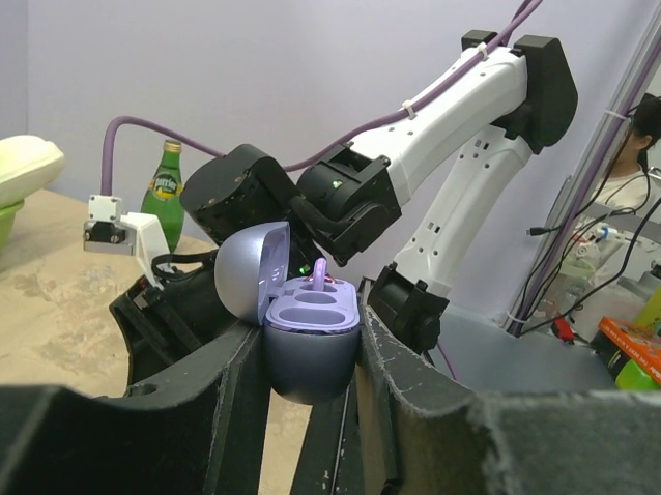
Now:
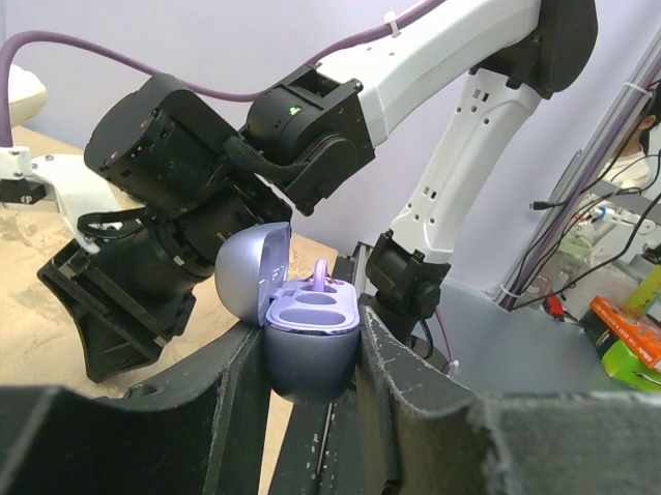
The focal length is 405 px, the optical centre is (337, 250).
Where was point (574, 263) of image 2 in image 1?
[581, 285]
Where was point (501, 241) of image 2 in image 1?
[503, 268]
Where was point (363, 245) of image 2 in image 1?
[367, 280]
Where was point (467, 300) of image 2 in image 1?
[474, 329]
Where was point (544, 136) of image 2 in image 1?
[533, 164]
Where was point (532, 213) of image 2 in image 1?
[529, 240]
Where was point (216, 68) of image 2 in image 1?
[218, 123]
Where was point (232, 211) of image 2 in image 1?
hidden
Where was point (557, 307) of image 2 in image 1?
[566, 329]
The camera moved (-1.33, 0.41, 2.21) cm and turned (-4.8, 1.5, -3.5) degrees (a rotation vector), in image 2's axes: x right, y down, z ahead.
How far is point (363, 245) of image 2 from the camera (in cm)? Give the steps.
Same point in image 1: (367, 280)
Lens distortion: small
With the camera's turn undone = (367, 280) rotated by (4.8, -1.5, 3.5) degrees = (355, 247)
Parallax in x = 355 - 363 = -8 px, too small to triangulate
Estimated depth ≈ 79.5 cm
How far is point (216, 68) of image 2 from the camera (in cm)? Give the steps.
Same point in image 1: (218, 123)
Lens distortion: small
With the camera's turn undone = (218, 123) rotated by (4.8, -1.5, 3.5) degrees = (212, 76)
Parallax in y = 76 - 68 = 8 px, too small to triangulate
Estimated depth ≈ 69.4 cm
